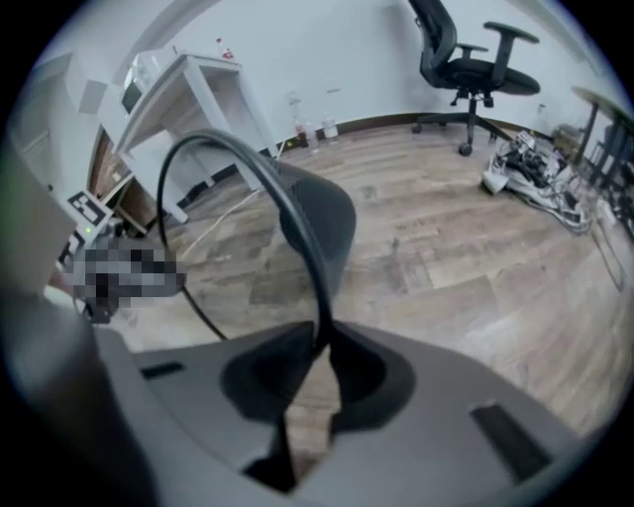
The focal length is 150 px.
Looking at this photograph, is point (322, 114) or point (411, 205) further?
point (322, 114)

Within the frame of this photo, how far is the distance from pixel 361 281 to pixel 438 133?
1.113 meters

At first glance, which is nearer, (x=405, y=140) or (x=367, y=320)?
(x=367, y=320)

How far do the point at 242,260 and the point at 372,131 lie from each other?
45.32 inches

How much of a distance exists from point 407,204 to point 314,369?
0.476 metres

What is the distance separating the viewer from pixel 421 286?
0.264 meters

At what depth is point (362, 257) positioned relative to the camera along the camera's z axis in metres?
0.342

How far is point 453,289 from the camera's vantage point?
0.776ft

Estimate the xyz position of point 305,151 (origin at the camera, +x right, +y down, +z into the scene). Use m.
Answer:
(-0.104, -0.686, 0.918)

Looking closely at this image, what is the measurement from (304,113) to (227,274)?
3.714 feet

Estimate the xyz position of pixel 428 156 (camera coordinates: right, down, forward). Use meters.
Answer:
(0.481, -0.416, 0.515)

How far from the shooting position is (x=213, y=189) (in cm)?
110.1

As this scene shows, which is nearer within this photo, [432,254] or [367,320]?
[367,320]

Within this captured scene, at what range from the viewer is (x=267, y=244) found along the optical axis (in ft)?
1.521

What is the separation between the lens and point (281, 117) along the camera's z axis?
2.766 ft

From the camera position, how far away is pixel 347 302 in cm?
29.4

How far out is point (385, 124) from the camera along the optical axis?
2.834 feet
